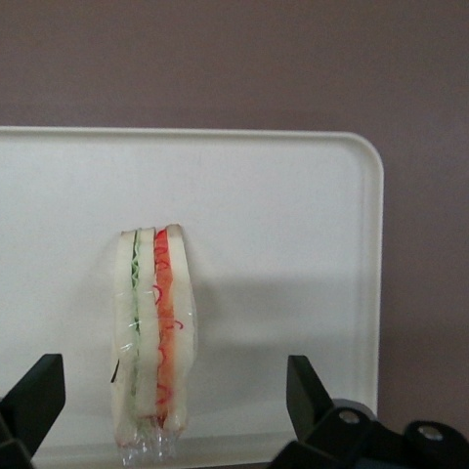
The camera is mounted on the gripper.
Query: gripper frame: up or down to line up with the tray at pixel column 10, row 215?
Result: Shift up.
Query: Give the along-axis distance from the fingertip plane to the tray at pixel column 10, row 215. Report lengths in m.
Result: About 0.128 meters along the axis.
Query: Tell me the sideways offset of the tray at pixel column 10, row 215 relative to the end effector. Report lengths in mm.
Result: Around 134 millimeters to the left.
